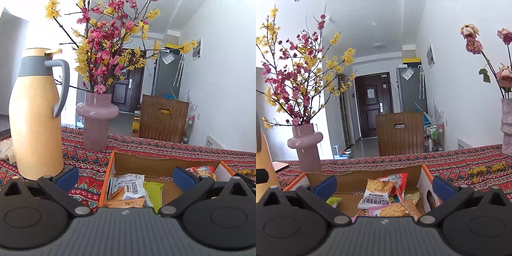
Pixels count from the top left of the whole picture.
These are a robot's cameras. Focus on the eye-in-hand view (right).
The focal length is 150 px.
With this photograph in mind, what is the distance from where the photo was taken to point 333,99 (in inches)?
123.24

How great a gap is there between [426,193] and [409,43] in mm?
3815

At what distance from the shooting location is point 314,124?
2.732 m

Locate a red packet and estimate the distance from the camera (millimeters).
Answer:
(398,185), 284 millimeters

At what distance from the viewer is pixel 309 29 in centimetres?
205.3

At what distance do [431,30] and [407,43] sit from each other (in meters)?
1.697

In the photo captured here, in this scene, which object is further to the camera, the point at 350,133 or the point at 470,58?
the point at 350,133

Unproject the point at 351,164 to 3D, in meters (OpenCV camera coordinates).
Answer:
(-0.139, 0.153, 0.597)

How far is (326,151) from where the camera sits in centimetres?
280.7

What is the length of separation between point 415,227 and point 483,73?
59.5 cm

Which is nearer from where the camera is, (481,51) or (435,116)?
(481,51)

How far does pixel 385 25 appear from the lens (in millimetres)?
2438

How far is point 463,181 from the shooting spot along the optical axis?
13.52 inches

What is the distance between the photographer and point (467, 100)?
1151mm

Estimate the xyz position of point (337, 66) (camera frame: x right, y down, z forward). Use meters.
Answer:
(-0.159, -0.215, 0.461)

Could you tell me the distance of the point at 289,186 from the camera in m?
0.272

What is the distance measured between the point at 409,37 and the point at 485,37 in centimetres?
275.7

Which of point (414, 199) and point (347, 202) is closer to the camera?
point (414, 199)
